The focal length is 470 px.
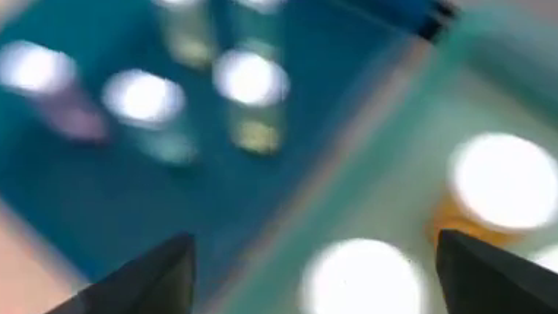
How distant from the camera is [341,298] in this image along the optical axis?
181 mm

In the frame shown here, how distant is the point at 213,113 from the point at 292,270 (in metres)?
0.106

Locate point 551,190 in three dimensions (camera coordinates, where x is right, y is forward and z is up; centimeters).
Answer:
(11.2, 19.4, -1.4)

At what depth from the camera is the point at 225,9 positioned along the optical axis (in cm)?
32.3

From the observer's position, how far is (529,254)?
0.248 metres

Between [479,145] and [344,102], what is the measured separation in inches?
4.04

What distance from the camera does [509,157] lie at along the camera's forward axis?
202mm

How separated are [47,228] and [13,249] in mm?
20

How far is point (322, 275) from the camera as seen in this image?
0.187 meters

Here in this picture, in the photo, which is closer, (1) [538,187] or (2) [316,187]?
(1) [538,187]

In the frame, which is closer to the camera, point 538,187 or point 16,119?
point 538,187

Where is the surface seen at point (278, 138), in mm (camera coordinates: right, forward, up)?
(0, 278, 11)

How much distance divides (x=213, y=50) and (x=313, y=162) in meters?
0.101

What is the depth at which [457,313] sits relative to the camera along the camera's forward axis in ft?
0.317

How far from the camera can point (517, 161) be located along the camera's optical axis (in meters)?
0.201

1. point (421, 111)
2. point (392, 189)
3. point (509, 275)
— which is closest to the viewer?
point (509, 275)

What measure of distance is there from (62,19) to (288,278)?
207mm

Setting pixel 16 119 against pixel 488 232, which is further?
pixel 16 119

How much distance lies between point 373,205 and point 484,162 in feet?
0.244

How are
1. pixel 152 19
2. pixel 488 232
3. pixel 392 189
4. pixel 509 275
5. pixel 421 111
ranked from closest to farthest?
pixel 509 275 < pixel 488 232 < pixel 392 189 < pixel 421 111 < pixel 152 19

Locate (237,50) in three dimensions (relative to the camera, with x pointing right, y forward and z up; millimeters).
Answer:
(-27, 309, 68)

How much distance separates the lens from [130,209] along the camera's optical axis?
26.1 centimetres

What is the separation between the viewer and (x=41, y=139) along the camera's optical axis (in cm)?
28.0
